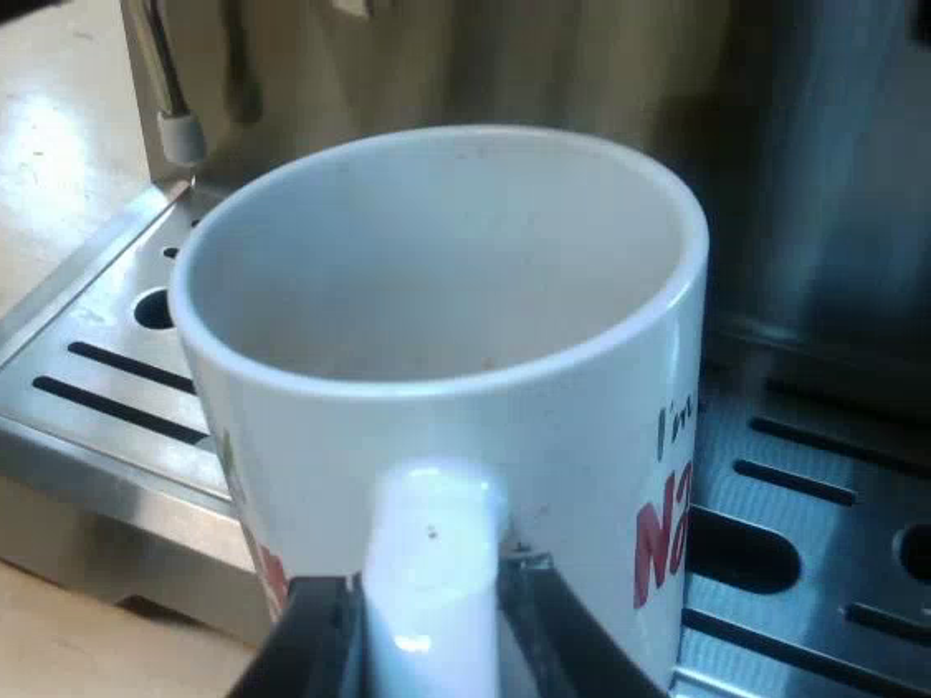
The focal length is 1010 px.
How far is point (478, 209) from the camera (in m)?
0.193
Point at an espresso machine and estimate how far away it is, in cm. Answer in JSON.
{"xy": [65, 462], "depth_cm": 27.1}
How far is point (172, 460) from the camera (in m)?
0.264
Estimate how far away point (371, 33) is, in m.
0.278
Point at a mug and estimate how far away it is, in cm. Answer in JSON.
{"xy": [455, 305], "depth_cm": 20.4}
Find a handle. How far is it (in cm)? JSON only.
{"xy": [429, 574], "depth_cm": 10.6}
